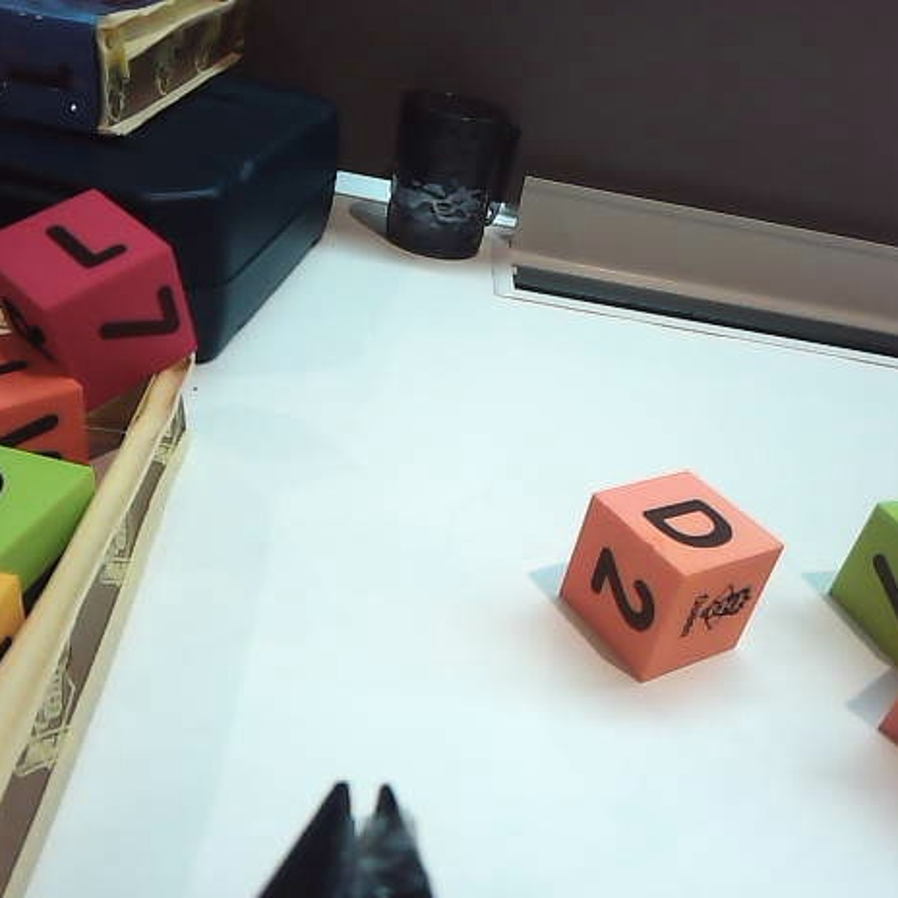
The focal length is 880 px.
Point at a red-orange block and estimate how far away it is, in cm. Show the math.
Pixel: (84, 279)
Edges: (49, 209), (141, 381)
Size in pixels = √((141 − 49)² + (381 − 209)²) = 195 px
Physical size ≈ 7.0 cm
Distance = focal length × physical size / size in pixels = 880 × 7.0 / 195 = 31.6 cm
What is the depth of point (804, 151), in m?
0.68
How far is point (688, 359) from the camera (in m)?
0.57
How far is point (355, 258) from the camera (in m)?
0.62
